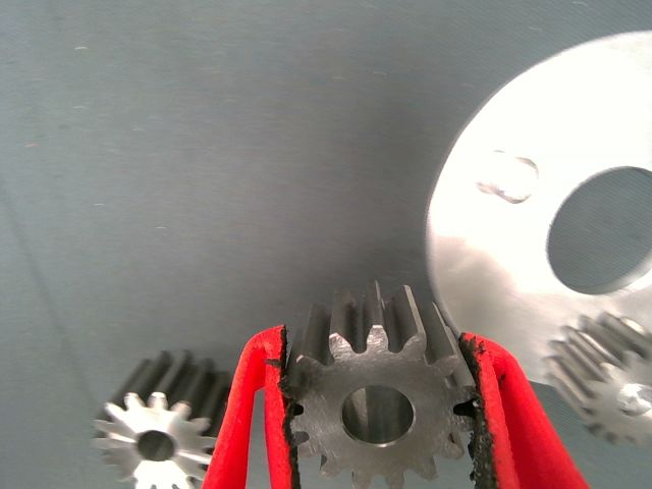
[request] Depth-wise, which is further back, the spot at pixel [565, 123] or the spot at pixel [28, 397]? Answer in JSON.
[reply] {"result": "spot at pixel [28, 397]"}
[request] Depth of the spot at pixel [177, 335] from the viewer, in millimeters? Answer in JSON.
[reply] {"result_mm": 177}
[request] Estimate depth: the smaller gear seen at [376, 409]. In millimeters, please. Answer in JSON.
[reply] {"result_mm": 87}
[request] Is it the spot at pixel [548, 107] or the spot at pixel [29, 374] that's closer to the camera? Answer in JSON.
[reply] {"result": "spot at pixel [548, 107]"}
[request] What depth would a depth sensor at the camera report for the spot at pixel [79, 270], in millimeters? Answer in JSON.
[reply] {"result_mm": 168}
